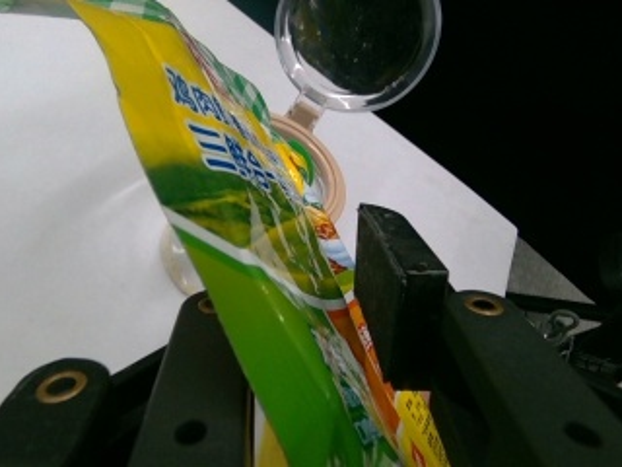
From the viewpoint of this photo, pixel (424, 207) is 41 centimetres away.
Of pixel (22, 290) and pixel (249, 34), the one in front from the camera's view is pixel (22, 290).
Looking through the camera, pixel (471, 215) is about 44 centimetres away.
